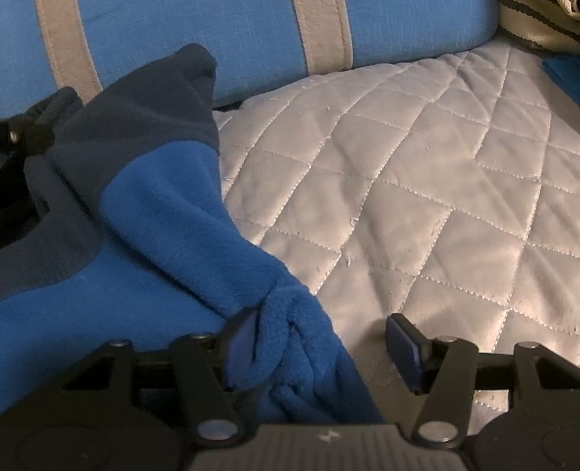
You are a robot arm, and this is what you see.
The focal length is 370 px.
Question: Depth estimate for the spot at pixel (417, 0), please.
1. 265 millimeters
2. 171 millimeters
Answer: 1.

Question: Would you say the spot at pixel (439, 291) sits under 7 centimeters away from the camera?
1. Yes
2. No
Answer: 2.

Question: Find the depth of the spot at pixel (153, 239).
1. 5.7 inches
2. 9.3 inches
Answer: 1.

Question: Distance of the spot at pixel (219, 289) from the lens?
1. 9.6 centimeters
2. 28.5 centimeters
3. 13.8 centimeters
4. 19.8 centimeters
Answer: 3.

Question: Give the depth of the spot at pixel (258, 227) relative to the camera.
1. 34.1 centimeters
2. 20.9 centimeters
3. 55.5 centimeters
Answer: 2.

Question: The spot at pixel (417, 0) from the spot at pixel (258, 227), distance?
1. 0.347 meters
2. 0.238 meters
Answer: 2.

